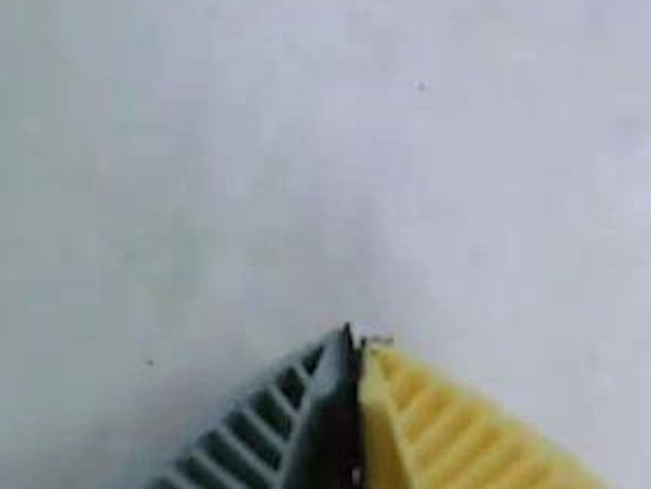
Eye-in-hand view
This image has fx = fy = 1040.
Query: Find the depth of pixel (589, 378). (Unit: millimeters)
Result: 137 mm
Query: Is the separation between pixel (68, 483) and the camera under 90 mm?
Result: no
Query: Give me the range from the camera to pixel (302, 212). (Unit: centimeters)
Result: 14.7 cm
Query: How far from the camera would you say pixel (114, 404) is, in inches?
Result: 5.9 in
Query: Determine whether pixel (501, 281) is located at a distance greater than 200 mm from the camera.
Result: no
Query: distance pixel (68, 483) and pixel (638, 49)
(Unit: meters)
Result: 0.098 m
